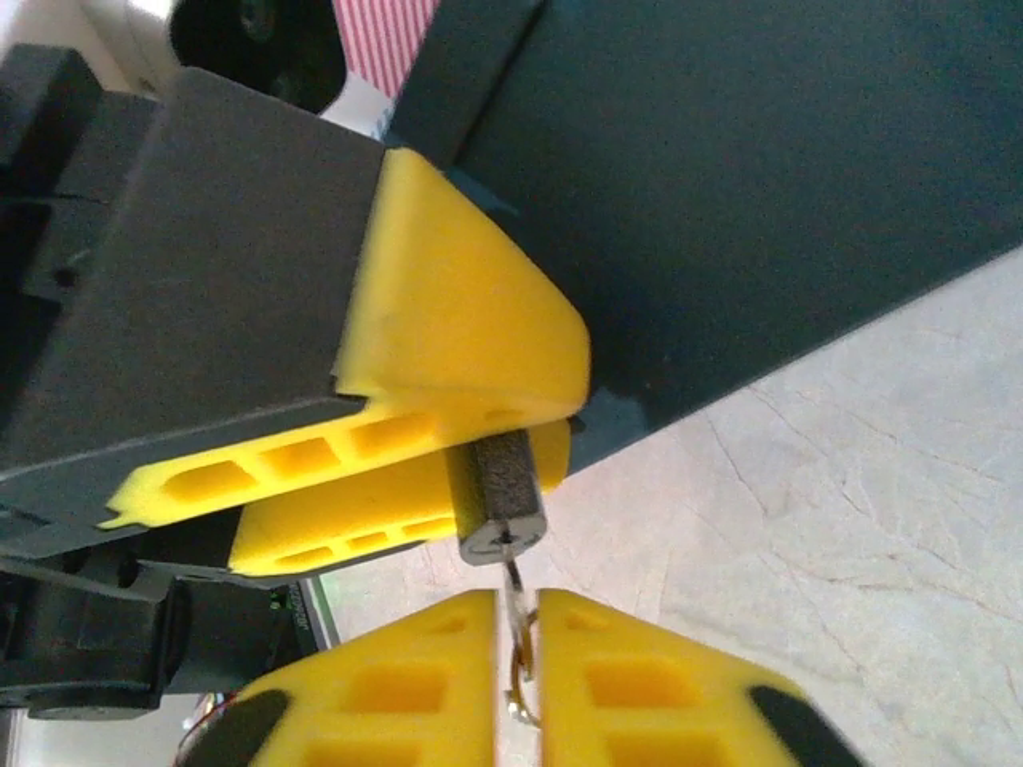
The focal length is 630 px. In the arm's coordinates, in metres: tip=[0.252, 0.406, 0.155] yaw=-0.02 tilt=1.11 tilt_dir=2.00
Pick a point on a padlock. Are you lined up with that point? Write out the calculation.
Padlock: at (504, 497)
Spot straight below the gripper: (826, 661)
Offset right in the picture: about 0.007 m (measured parallel to the ground, though from here the point appears left of the landing spot)
Offset up in the picture: about 0.015 m
Picture right, in the arm's axes = (cos(yaw), sin(yaw)) = (cos(-0.02), sin(-0.02)) = (1.000, -0.020)
Picture up, in the arm's axes = (-sin(yaw), cos(yaw)) = (0.020, 1.000)
Move = offset right * picture right + offset up * picture up = 0.007 * (1.000, -0.020) + 0.015 * (0.020, 1.000) = (0.007, 0.015) m
Goal = tip + move = (0.252, 0.406) + (0.007, 0.015) = (0.259, 0.421) m
Length of the move = sqrt(0.007^2 + 0.015^2) = 0.017 m
Lined up (within 0.02 m)? 0.017 < 0.02, so yes
